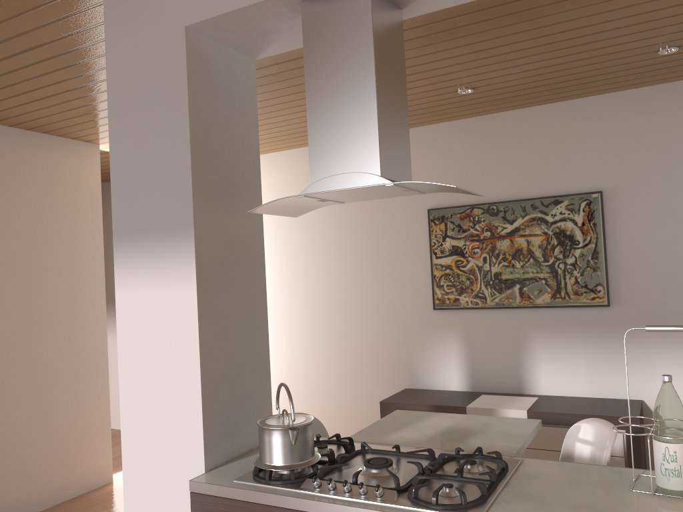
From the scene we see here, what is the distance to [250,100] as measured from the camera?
92.2 inches

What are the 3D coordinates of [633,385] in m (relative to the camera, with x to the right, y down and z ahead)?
(1.98, 0.87, 4.01)

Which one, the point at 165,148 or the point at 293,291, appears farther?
the point at 293,291

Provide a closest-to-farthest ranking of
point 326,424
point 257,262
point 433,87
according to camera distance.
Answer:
point 257,262, point 433,87, point 326,424

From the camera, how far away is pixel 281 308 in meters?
5.39

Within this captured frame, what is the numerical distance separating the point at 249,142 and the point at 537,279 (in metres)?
2.73

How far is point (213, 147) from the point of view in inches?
84.0

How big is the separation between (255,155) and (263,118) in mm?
2006

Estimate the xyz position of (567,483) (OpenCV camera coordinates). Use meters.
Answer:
(0.66, 0.66, 1.73)

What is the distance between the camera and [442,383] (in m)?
4.65

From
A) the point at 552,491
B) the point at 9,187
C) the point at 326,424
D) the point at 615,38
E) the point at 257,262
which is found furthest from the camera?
the point at 326,424

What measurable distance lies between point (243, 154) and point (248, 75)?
1.08ft

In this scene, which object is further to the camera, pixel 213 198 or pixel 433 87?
pixel 433 87

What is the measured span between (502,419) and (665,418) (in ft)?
5.04

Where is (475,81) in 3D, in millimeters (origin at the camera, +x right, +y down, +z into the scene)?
(835, -1083, 3674)

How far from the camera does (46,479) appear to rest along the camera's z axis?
4208 millimetres

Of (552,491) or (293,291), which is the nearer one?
(552,491)

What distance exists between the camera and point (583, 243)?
13.6ft

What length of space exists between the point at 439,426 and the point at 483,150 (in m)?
2.33

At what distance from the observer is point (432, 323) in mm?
4696

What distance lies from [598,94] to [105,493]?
4.60 m

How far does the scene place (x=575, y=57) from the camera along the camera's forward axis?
11.0 feet

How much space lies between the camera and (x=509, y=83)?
374cm
